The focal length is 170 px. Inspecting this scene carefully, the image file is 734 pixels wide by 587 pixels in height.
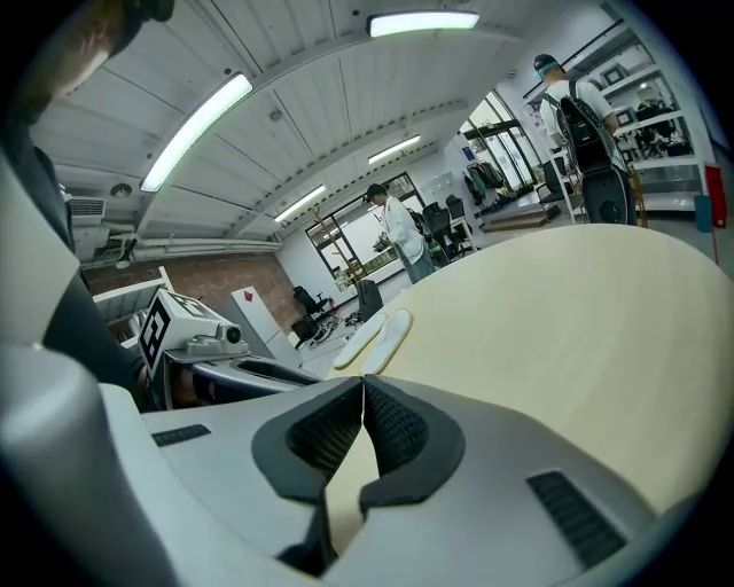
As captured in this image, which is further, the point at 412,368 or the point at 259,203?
the point at 259,203

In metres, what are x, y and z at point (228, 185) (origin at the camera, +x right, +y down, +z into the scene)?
(-1.932, -1.519, 1.881)

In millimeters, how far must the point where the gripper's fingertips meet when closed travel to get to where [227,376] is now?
104

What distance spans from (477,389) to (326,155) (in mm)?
3610

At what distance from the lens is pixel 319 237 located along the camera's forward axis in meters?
4.592

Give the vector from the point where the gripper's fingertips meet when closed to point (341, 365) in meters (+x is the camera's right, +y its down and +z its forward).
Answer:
(-0.059, 0.167, 0.380)

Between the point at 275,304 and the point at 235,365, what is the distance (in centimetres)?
415.5

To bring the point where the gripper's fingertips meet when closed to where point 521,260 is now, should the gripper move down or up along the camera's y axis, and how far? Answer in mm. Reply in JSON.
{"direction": "up", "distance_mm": 148}

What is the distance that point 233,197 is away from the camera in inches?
86.12

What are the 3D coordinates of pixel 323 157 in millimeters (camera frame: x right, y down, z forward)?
(-710, -2397, 2627)

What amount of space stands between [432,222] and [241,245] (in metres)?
3.637

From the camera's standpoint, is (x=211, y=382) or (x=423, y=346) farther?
(x=423, y=346)

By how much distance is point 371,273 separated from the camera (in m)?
4.980

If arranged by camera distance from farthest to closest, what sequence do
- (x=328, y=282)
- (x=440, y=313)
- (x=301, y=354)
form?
(x=328, y=282), (x=301, y=354), (x=440, y=313)

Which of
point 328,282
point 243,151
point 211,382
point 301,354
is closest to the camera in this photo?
point 211,382

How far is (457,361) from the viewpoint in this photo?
0.287 metres

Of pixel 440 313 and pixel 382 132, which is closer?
pixel 440 313

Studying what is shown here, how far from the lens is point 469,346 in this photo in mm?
301

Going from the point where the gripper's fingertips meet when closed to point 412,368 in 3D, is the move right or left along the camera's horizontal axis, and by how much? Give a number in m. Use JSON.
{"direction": "right", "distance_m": 0.109}

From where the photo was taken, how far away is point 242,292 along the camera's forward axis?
2226 millimetres

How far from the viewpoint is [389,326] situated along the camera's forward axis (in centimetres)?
52.2

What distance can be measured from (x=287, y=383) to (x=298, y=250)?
5.050m

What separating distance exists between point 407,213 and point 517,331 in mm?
1668

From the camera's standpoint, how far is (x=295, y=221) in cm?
452.6

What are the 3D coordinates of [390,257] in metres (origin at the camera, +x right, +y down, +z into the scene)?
(0.771, -0.962, 4.885)

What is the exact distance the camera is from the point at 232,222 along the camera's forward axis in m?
2.779

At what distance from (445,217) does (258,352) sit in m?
3.388
